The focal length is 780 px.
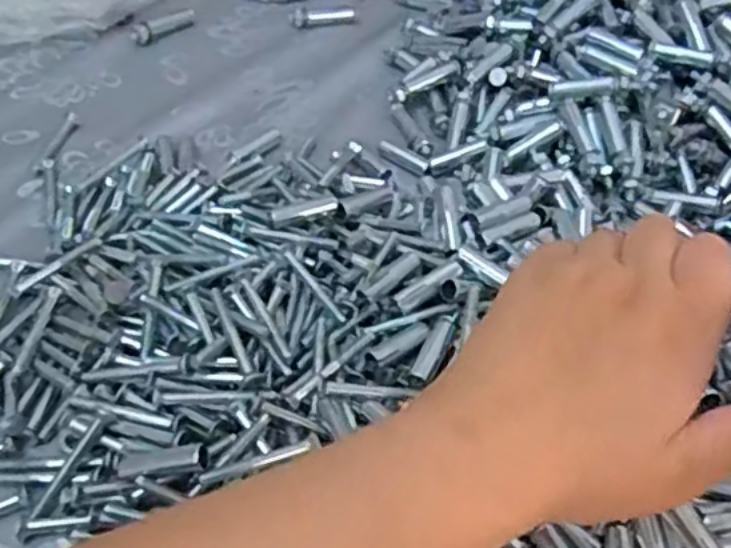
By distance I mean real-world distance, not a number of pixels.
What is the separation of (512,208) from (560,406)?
230 mm

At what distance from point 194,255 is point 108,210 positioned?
0.243 ft

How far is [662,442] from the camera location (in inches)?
9.15

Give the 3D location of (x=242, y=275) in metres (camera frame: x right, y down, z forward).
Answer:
(-0.065, 0.001, 0.414)

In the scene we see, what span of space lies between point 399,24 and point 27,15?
277 mm

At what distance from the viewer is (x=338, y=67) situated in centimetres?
60.0

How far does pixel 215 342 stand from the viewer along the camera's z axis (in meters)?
0.384

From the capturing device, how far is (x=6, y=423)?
37.1cm

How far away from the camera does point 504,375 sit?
24.0 cm

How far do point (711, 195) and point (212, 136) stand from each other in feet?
1.069

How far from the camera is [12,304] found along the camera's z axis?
41.5 cm

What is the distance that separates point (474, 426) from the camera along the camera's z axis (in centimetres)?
23.2

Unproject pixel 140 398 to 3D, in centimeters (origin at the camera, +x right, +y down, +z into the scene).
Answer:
(-10.9, 6.0, 37.7)

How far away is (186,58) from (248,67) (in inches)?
1.99

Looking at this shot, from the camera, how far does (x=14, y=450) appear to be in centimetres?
36.4

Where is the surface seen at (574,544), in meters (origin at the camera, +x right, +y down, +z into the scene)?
(0.089, 0.116, 0.329)

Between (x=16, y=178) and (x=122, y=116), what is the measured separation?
8.5cm

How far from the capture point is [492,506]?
22.9cm
